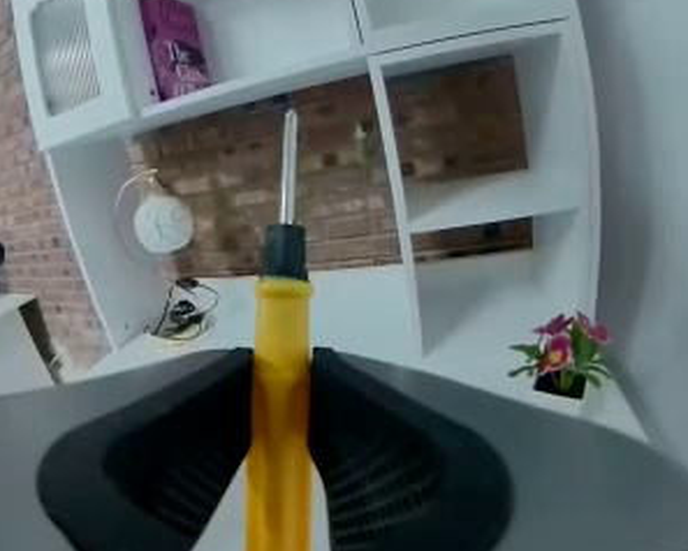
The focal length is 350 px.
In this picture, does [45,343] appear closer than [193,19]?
No

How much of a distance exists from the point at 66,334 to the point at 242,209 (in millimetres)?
1159

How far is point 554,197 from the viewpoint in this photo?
0.503 m

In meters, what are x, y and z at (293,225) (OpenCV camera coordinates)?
(-0.017, -0.017, 0.117)

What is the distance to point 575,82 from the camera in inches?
15.57

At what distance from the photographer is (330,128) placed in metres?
0.773

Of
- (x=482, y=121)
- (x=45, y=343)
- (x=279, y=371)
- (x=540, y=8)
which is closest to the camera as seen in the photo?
(x=279, y=371)

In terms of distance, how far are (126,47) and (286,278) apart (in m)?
0.636

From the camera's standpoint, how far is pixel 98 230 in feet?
2.372

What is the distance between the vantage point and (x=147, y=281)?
89.0 centimetres

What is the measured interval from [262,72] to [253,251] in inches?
22.55

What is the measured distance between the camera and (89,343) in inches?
51.48

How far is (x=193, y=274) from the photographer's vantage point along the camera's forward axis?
3.366 feet

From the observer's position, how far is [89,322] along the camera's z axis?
49.18 inches

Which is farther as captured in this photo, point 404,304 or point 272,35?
point 404,304

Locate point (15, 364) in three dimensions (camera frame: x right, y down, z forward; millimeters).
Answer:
(-1402, 490, 1174)

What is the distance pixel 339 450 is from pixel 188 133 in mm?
931

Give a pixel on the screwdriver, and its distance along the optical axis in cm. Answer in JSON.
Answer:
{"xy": [279, 392], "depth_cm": 11.2}
